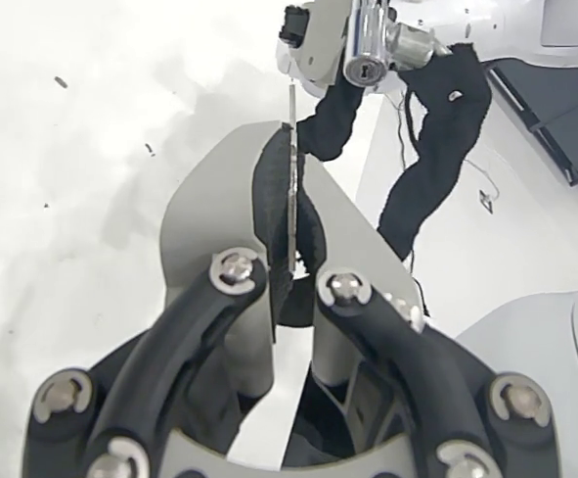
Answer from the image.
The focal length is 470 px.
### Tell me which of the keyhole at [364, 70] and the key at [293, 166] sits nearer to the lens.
The key

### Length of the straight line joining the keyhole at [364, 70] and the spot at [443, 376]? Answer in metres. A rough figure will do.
0.15 m

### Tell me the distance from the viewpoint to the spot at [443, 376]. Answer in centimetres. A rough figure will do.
8 cm

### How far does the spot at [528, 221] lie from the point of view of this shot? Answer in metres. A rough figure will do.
3.19 m

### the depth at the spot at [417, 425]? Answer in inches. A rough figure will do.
3 in

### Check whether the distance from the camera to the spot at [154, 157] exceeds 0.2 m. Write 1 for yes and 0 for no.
1

